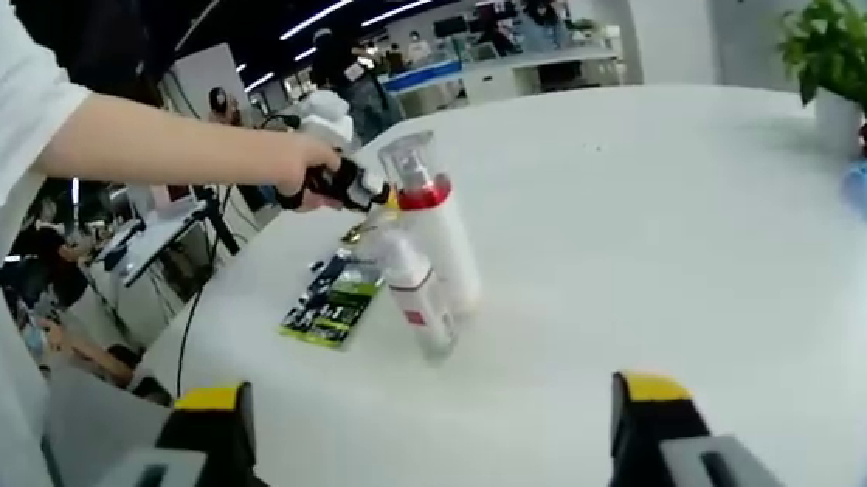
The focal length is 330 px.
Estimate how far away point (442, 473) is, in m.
0.17
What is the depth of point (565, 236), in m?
0.34
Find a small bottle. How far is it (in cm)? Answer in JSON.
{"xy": [411, 278], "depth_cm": 22.1}
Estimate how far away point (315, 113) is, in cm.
35.2
